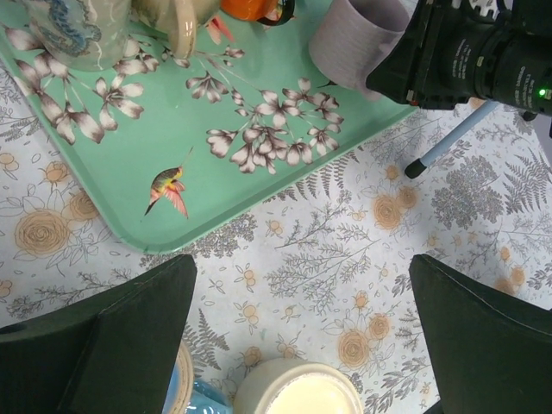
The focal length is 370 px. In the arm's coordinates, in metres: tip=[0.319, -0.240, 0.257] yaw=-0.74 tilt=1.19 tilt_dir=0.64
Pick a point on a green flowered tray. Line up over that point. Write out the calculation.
Green flowered tray: pixel (243, 103)
Where the gripper would land: (203, 291)
Error right in the picture ~ 0.026 m
Error up in the picture ~ 0.208 m
Picture right, in the arm's axes = (cos(yaw), sin(yaw)) = (cos(-0.74), sin(-0.74)) = (0.738, -0.674)
Picture up, in the arm's axes = (-sin(yaw), cos(yaw)) = (0.674, 0.738)
Move = error right * picture right + error up * picture up = 0.026 * (0.738, -0.674) + 0.208 * (0.674, 0.738) = (0.159, 0.136) m
Target = tip + move = (0.319, -0.240) + (0.159, 0.136) = (0.478, -0.104) m
Length of the move = sqrt(0.159**2 + 0.136**2) = 0.209 m
Lined up to begin with (within 0.02 m)? 0.209 >= 0.02, so no
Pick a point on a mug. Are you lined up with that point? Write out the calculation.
Mug: pixel (360, 30)
Where the gripper would land: (203, 291)
Error right in the picture ~ 0.122 m
Error up in the picture ~ 0.263 m
Picture right, in the arm's axes = (cos(yaw), sin(yaw)) = (cos(-0.74), sin(-0.74)) = (0.738, -0.674)
Picture up, in the arm's axes = (-sin(yaw), cos(yaw)) = (0.674, 0.738)
Move = error right * picture right + error up * picture up = 0.122 * (0.738, -0.674) + 0.263 * (0.674, 0.738) = (0.267, 0.112) m
Target = tip + move = (0.319, -0.240) + (0.267, 0.112) = (0.586, -0.128) m
Length of the move = sqrt(0.267**2 + 0.112**2) = 0.290 m
Lined up (within 0.02 m)? 0.290 >= 0.02, so no
